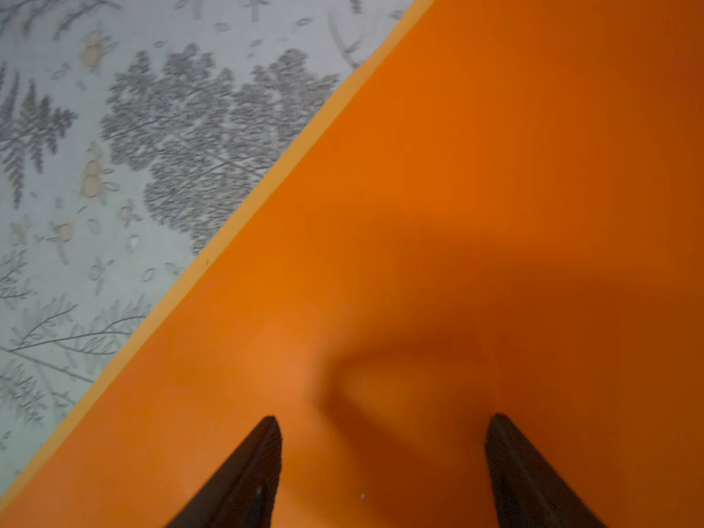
Q1. Estimate depth: the point at (391, 488).
A1. 101 millimeters.

Q2. Which one's nearer, the point at (238, 343) or the point at (649, 200)?
A2. The point at (649, 200).

Q3. Which has the lower depth value, the point at (175, 305) or the point at (357, 31)?
A3. The point at (357, 31).

Q4. Report the depth value at the point at (450, 241).
A4. 99 millimeters.

